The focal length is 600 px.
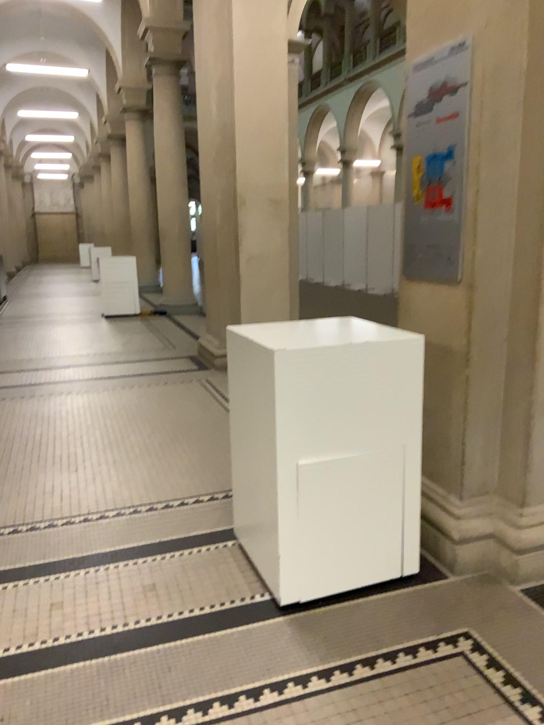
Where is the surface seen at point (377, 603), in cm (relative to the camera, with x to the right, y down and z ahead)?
(39, 92, 229)

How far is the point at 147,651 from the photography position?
2.05 metres

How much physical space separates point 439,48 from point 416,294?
99 centimetres

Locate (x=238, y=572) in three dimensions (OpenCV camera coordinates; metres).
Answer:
(-0.14, 0.87, 2.49)

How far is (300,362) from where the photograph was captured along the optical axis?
2.09m

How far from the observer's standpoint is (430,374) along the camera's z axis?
270 cm

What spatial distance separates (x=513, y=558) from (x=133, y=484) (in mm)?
2008

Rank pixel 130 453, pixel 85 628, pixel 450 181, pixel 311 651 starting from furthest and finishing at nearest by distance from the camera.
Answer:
pixel 130 453 → pixel 450 181 → pixel 85 628 → pixel 311 651

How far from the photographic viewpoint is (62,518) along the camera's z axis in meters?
3.00

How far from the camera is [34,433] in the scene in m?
4.23

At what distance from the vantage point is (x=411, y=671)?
193 centimetres

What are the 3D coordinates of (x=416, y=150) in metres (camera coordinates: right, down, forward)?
(0.61, -0.89, 2.56)

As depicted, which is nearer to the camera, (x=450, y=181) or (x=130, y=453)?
(x=450, y=181)

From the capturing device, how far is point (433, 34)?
2441mm

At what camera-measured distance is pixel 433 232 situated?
253 centimetres

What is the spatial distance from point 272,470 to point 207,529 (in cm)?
84

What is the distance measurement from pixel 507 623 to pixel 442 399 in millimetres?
921

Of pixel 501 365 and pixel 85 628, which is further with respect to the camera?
pixel 501 365

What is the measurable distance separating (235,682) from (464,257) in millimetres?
1705

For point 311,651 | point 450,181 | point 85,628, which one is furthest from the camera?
point 450,181

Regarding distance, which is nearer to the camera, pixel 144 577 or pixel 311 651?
pixel 311 651

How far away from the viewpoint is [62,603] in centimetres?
232

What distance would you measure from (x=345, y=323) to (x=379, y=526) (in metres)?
0.80
